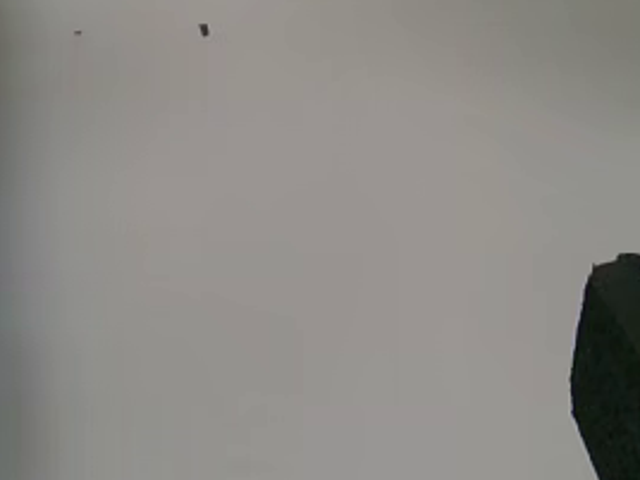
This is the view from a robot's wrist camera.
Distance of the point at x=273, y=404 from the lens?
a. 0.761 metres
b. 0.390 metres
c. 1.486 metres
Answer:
b
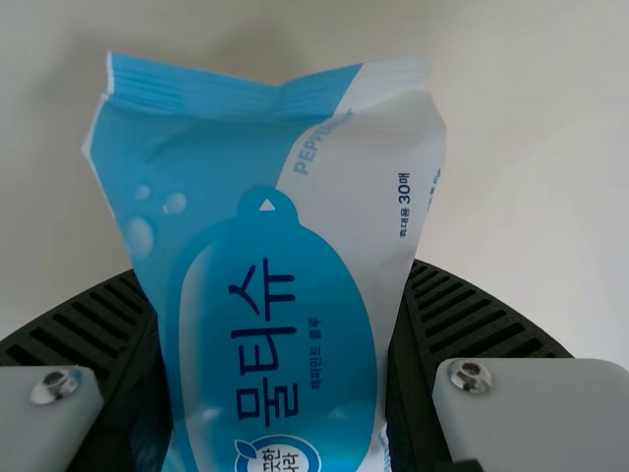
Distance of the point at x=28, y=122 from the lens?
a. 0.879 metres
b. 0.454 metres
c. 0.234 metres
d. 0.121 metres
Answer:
d
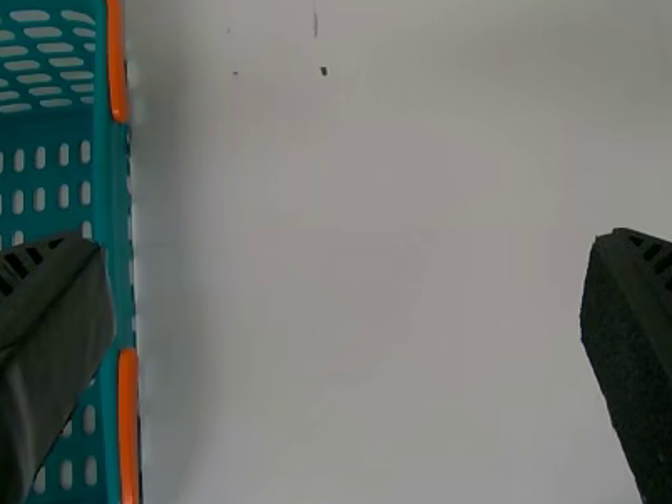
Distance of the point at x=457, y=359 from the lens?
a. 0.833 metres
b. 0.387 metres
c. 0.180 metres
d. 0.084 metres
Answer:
b
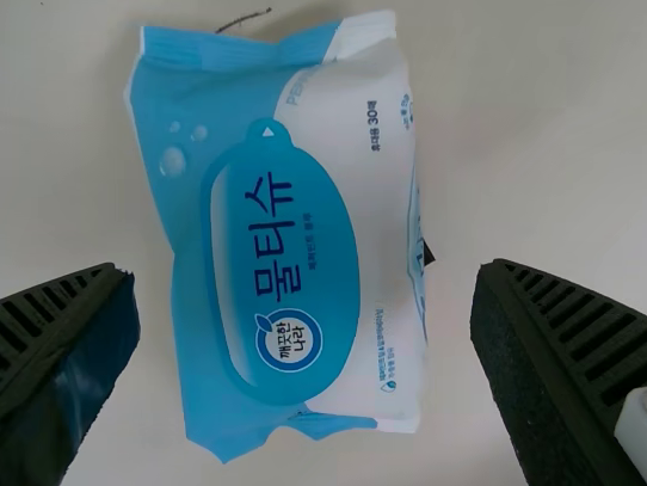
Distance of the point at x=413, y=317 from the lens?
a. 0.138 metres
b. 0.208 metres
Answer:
a
